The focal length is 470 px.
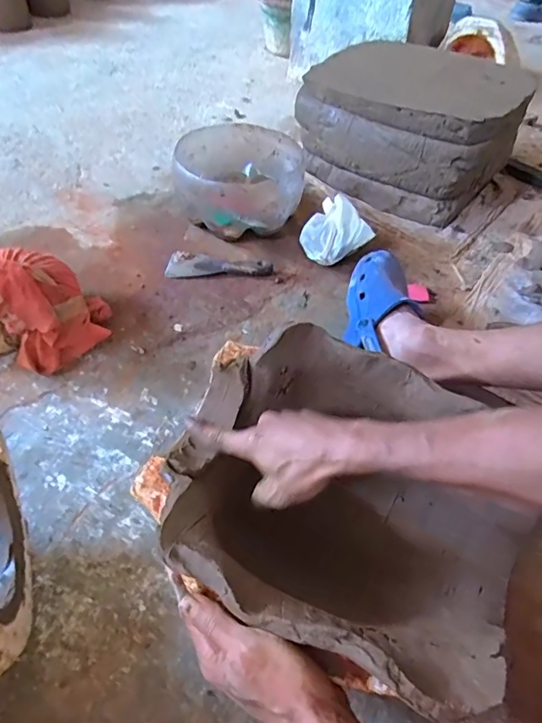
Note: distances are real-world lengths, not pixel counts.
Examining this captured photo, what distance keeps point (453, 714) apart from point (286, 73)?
5.334 ft

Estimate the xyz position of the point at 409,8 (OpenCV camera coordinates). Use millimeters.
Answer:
(346, -881, 1174)

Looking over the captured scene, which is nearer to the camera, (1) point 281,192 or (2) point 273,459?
(2) point 273,459

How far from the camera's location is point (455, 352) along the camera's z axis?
22.78 inches

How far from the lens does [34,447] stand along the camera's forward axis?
1.960ft

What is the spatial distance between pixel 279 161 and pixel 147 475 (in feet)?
2.471

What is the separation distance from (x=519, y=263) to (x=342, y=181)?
1.275 feet

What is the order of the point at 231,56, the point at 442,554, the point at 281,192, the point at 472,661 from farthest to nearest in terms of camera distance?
1. the point at 231,56
2. the point at 281,192
3. the point at 442,554
4. the point at 472,661

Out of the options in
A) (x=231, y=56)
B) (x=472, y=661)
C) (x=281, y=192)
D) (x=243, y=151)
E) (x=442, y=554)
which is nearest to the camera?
(x=472, y=661)

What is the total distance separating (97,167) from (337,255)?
1.943 ft

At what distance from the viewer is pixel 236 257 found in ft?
2.888

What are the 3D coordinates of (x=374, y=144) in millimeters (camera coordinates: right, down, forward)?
(200, -417, 905)

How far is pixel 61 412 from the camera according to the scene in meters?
0.634

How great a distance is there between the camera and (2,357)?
26.77 inches

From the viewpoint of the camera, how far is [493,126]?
33.24 inches

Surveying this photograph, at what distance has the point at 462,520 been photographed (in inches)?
19.43

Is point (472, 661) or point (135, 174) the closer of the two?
point (472, 661)

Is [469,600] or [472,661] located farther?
[469,600]

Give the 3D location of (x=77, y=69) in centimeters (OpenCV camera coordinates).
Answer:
(-58.7, -88.7, 142.6)

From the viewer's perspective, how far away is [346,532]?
501mm

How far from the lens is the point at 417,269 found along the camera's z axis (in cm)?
87.5

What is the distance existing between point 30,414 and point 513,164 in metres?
1.107

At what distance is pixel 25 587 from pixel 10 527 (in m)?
0.058
